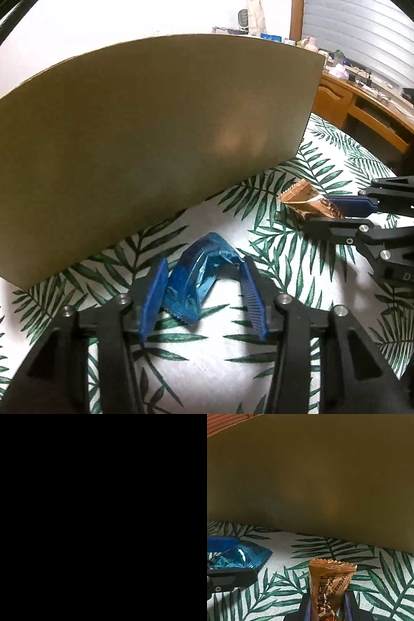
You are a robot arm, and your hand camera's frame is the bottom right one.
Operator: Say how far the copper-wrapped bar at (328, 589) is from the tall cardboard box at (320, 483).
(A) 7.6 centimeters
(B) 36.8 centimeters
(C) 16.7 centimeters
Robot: A
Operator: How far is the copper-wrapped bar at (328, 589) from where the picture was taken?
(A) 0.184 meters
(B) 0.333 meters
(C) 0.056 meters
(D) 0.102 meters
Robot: D
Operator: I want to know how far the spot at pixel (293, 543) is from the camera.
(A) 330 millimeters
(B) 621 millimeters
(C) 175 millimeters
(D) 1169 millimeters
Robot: C
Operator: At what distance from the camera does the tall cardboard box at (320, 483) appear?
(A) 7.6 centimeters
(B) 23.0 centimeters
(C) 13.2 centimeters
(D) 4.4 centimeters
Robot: C
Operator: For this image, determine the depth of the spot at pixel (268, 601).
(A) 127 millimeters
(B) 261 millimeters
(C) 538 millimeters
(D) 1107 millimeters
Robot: A
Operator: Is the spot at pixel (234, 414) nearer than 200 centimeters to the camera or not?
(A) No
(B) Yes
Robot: B
